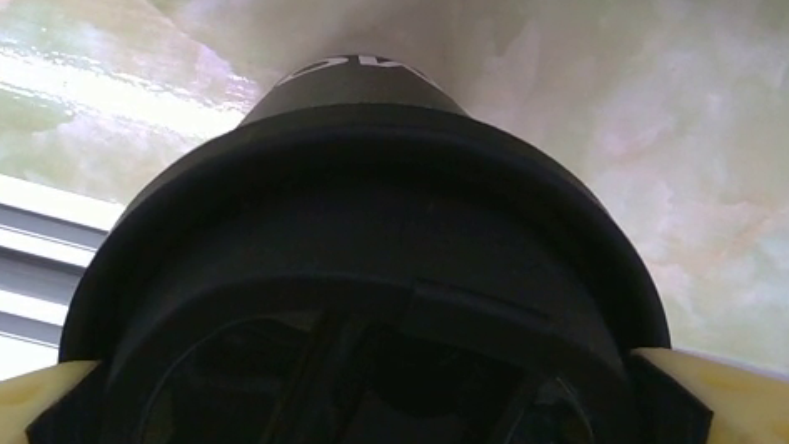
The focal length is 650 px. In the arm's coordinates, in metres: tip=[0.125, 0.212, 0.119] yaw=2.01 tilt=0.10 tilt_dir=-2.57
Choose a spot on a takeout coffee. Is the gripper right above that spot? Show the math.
Takeout coffee: pixel (367, 282)
Going straight down, the gripper lands at: (367, 386)
Offset right in the picture ≈ 0.001 m
Offset up in the picture ≈ 0.026 m
Picture right, in the arm's axes = (cos(yaw), sin(yaw)) = (cos(2.01), sin(2.01)) = (-0.425, 0.905)
Picture up, in the arm's axes = (-sin(yaw), cos(yaw)) = (-0.905, -0.425)
Move = offset right · picture right + offset up · picture up = 0.001 · (-0.425, 0.905) + 0.026 · (-0.905, -0.425) = (-0.024, -0.010) m
Target = tip + move = (0.125, 0.212) + (-0.024, -0.010) = (0.101, 0.202) m
Length of the move = √((-0.024)² + (-0.010)²) = 0.026 m
Lined up (within 0.02 m)? 0.026 ≥ 0.02, so no
